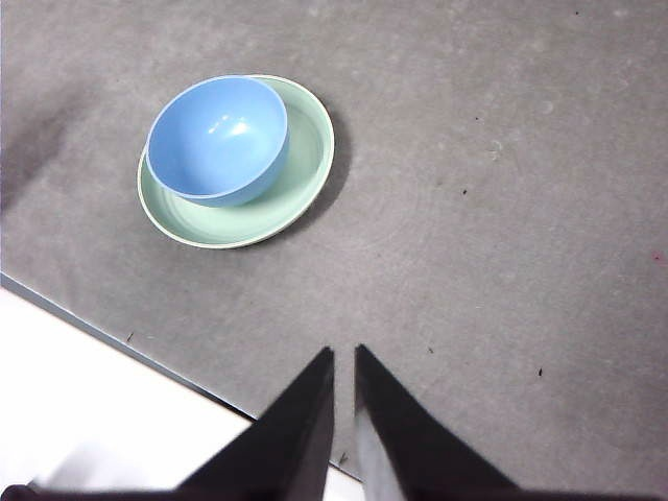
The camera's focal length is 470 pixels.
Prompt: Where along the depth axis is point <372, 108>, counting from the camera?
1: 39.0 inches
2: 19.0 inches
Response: 2

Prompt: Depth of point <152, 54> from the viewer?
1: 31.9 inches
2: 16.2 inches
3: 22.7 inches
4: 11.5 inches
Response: 3

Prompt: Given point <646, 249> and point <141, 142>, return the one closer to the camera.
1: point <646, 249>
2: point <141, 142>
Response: 1

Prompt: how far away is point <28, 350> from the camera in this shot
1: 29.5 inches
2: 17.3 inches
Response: 2

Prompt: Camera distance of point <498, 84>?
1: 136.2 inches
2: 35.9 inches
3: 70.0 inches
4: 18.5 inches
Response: 4

